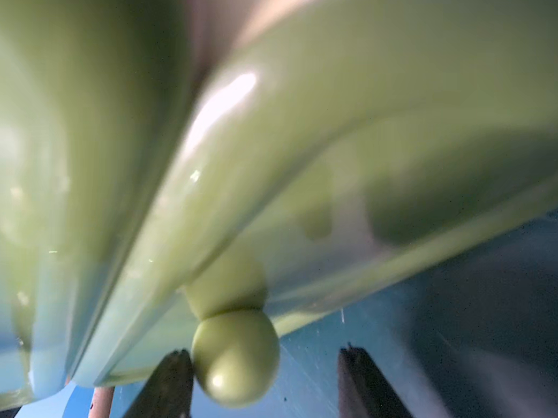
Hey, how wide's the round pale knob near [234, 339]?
0.9 inches
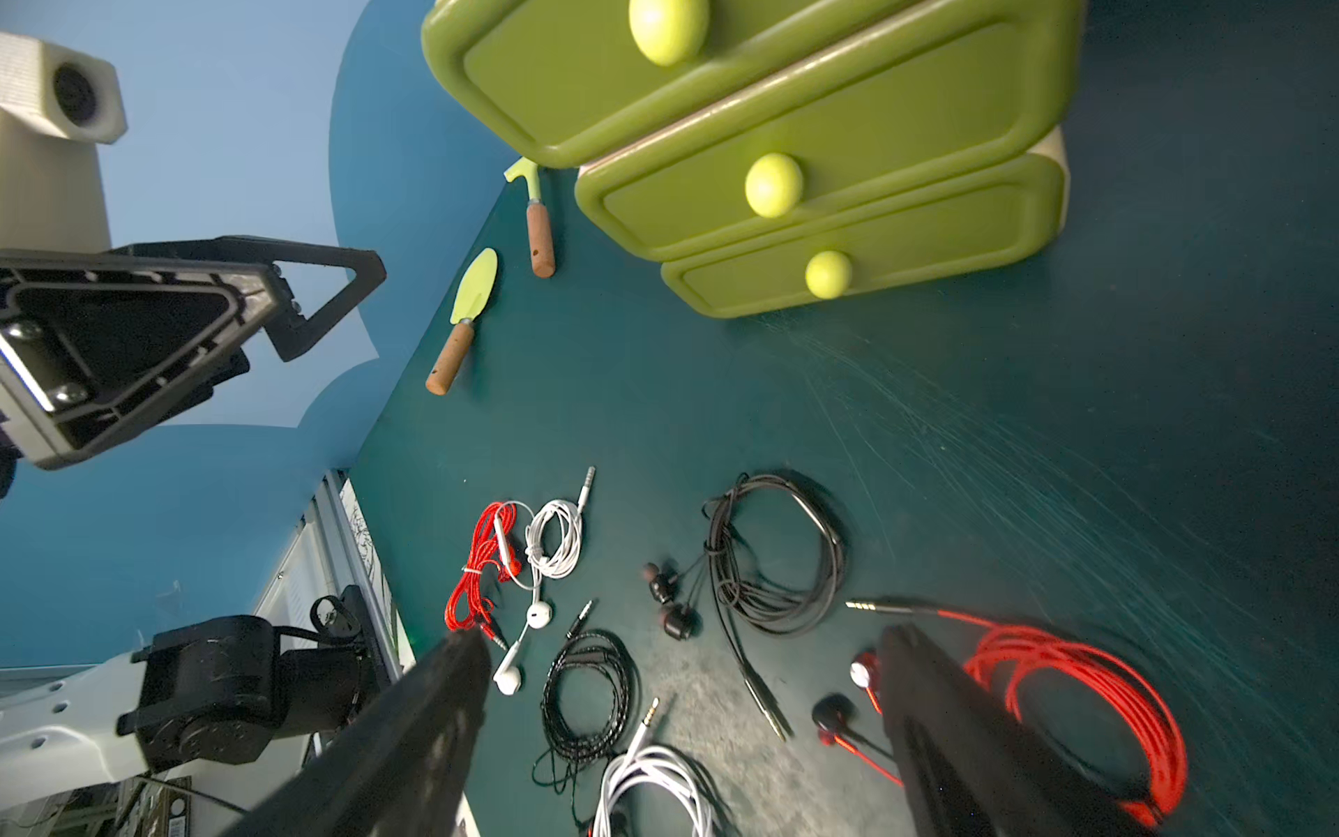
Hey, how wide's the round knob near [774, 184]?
0.9 inches
